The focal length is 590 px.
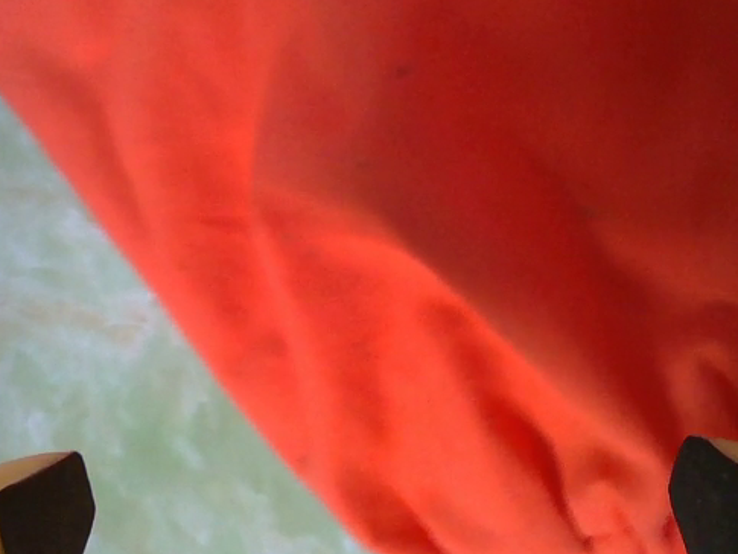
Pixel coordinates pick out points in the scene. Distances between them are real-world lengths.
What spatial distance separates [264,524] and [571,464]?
0.447 ft

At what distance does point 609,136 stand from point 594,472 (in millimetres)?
81

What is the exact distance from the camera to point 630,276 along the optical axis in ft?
0.456

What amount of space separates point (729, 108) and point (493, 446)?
0.097 m

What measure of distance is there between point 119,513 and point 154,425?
6.0cm

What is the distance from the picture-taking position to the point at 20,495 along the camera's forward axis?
0.080 m

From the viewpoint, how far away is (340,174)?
152 millimetres

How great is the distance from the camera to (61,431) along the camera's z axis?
291mm

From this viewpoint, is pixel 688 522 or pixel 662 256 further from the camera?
pixel 662 256

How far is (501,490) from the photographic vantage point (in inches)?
6.02

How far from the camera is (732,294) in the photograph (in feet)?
0.440

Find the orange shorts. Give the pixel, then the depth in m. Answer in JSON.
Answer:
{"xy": [490, 181], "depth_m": 0.143}

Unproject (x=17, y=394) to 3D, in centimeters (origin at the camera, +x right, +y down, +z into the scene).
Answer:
(-17.9, 6.0, 30.3)

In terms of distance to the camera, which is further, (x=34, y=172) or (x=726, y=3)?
(x=34, y=172)

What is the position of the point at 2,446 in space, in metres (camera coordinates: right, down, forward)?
(-0.197, 0.091, 0.321)

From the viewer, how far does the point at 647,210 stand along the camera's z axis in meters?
0.136

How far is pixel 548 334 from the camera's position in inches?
5.50

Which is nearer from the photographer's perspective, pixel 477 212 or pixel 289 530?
pixel 477 212
